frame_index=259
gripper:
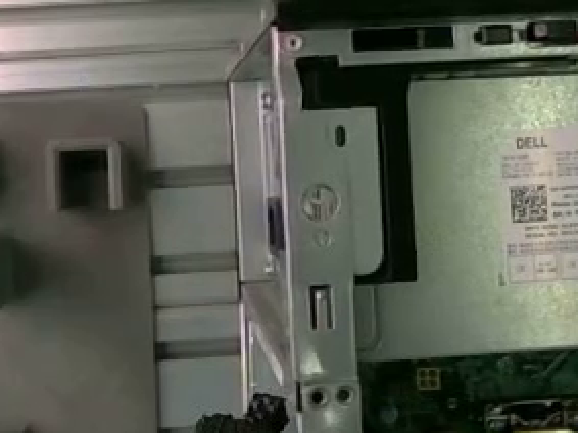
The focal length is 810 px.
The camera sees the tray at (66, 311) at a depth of 0.366 metres.
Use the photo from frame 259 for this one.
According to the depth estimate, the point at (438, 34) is 0.215 metres from the camera.
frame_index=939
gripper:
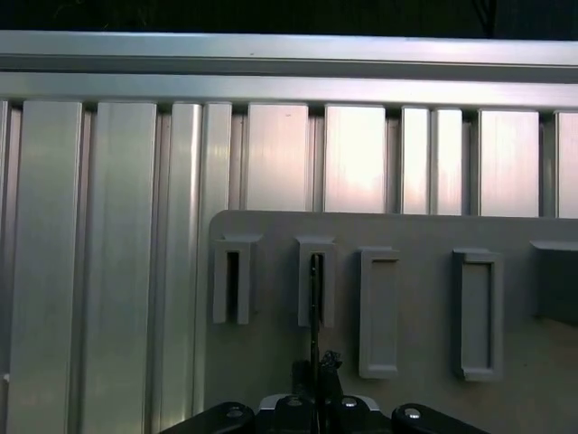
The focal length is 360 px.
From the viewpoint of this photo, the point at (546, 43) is 0.184 metres away.
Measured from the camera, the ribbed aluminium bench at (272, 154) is 0.183 metres away.
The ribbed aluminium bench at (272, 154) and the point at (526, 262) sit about 0.137 metres from each other.
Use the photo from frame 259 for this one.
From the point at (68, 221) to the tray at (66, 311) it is 0.041 metres.
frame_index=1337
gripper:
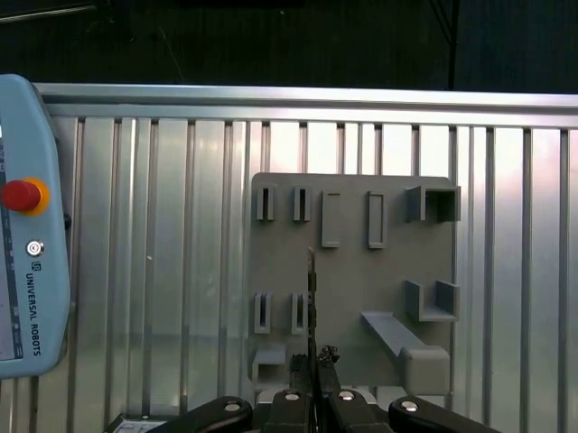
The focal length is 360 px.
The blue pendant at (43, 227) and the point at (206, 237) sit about 0.153 metres from each other.
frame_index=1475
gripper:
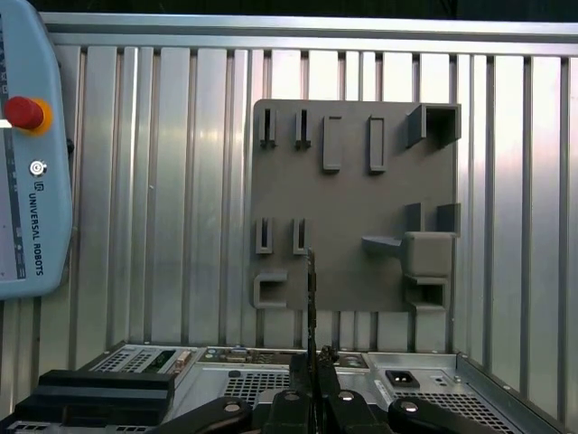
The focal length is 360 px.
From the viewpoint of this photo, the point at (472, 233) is 0.372 metres away.
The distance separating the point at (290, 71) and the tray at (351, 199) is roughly 0.149 metres.
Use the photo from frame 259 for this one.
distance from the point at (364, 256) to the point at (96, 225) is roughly 0.184 metres
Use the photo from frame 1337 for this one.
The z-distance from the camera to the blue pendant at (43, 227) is 0.340 metres.
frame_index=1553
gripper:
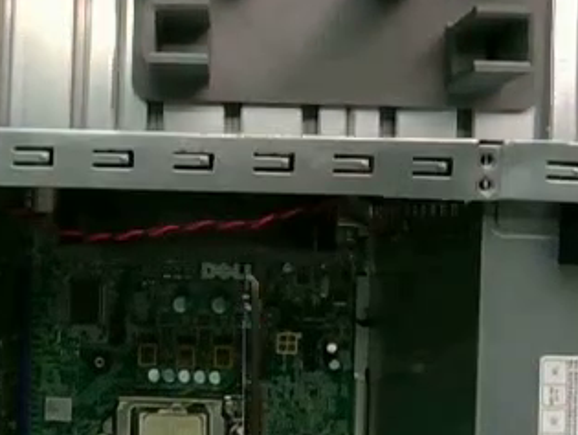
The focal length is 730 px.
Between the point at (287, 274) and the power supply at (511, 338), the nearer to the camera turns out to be the power supply at (511, 338).
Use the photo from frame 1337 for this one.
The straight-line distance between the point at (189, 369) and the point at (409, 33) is 1.255 metres.
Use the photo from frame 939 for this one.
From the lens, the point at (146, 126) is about 0.184 metres away.
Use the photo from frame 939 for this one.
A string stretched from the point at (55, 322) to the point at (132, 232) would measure 0.060 metres.
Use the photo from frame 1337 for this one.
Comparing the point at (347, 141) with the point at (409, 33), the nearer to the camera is the point at (347, 141).
